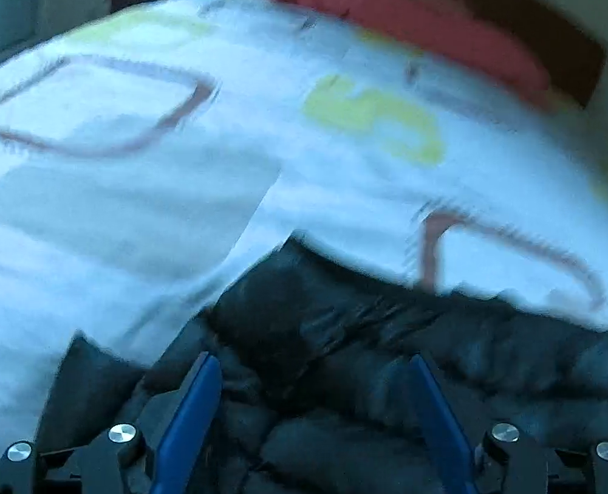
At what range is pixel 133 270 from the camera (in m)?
0.19

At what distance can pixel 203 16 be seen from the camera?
1.941ft

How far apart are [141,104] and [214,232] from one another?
0.18 metres

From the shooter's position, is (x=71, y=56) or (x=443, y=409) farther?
(x=71, y=56)

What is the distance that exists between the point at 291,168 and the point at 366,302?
14.5cm

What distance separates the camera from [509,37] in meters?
0.85

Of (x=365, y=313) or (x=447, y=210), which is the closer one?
(x=365, y=313)

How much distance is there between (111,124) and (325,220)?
201mm

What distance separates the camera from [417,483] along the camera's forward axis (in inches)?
4.86

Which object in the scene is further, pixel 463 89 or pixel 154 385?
pixel 463 89

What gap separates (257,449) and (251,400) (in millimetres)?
22

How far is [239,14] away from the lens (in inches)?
25.40

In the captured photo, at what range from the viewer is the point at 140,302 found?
176mm

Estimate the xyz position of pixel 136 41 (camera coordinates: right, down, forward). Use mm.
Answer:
(-238, -294, 437)

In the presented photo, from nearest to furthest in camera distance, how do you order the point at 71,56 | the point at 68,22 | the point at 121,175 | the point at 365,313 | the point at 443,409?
the point at 443,409 → the point at 365,313 → the point at 121,175 → the point at 71,56 → the point at 68,22

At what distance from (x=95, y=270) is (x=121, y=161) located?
0.341 feet

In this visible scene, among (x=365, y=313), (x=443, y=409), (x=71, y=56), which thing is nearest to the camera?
(x=443, y=409)

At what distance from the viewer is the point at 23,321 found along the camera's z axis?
147 mm

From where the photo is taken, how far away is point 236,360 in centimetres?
15.9

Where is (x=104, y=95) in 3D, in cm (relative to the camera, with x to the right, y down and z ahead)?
(-19.8, -15.2, 31.4)

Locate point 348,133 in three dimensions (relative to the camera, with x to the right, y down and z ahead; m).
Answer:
(0.044, -0.113, 0.362)

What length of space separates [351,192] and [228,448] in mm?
210

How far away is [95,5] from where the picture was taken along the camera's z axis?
4.152ft
